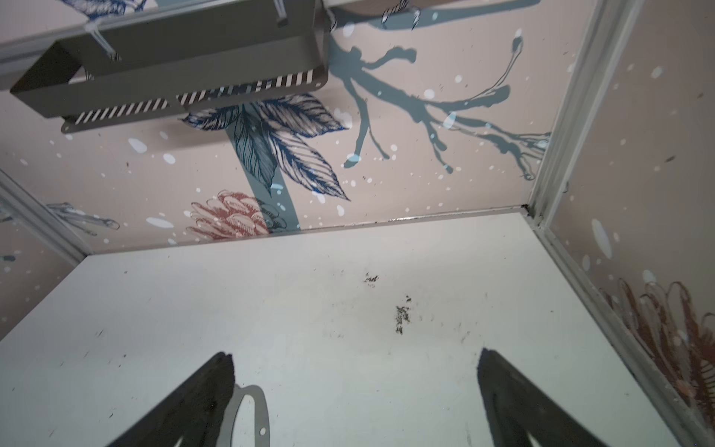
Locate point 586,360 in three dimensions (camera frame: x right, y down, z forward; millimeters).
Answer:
(312, 179, 340)

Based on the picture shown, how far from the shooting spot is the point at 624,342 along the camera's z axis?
38.5cm

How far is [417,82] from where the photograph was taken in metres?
0.449

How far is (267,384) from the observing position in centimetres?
38.1

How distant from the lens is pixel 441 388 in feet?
1.128

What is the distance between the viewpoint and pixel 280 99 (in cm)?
47.7

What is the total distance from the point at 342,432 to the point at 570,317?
36.9cm

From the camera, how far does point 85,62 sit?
395mm

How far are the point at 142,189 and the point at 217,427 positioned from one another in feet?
2.327

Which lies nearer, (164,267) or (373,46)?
(373,46)

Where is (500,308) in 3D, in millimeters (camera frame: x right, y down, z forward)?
(234, 136, 410)

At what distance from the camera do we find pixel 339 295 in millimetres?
474

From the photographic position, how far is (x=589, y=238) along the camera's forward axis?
454mm

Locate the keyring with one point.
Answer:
(260, 410)

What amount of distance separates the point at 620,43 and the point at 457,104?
0.223 metres

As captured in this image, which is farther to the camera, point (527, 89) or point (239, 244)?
point (239, 244)

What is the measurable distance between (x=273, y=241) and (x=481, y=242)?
0.466 m
